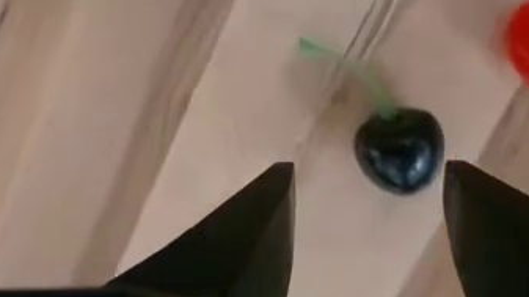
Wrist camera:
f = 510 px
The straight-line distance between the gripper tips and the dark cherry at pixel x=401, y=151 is 3.2 centimetres.
